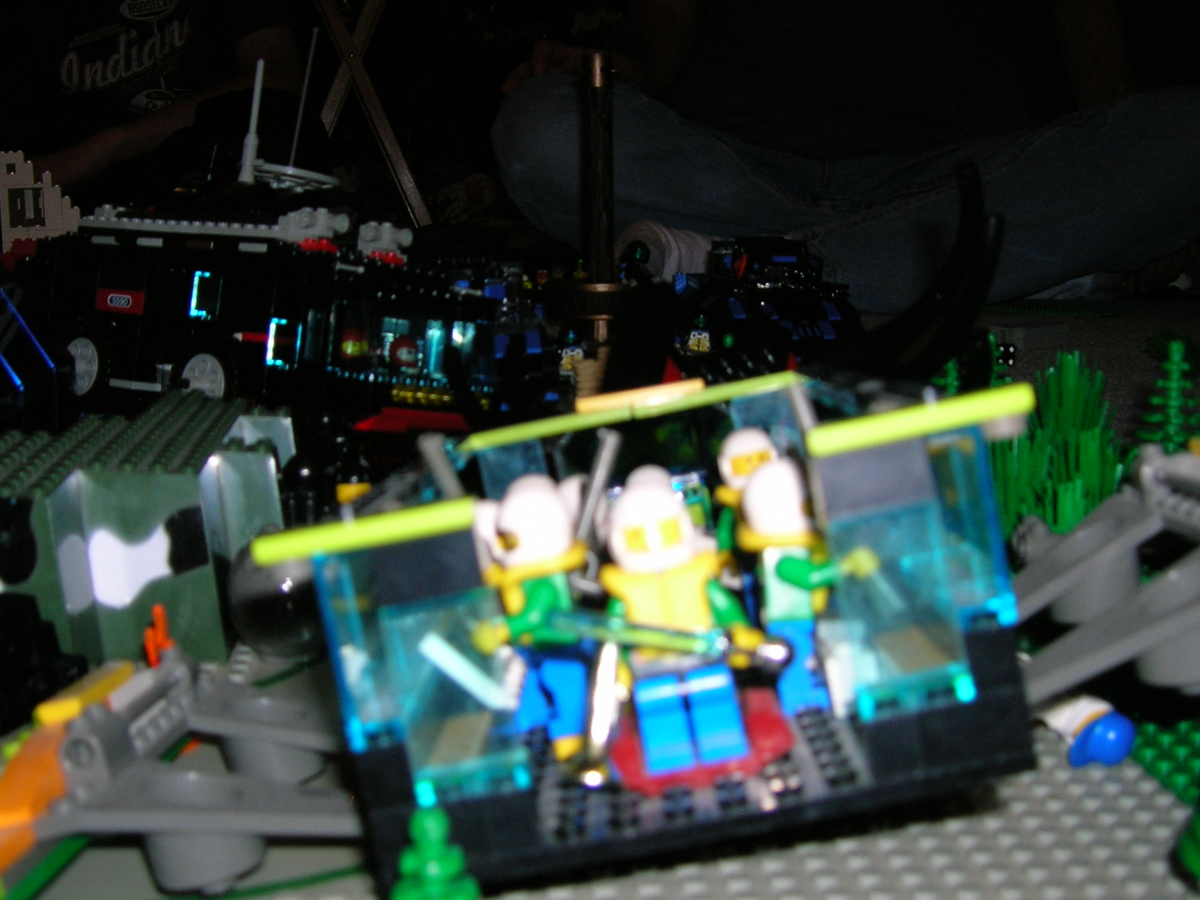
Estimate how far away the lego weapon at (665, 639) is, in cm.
22.1
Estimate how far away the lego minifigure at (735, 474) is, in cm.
32.3
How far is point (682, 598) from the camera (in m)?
0.222
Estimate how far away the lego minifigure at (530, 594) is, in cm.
26.2
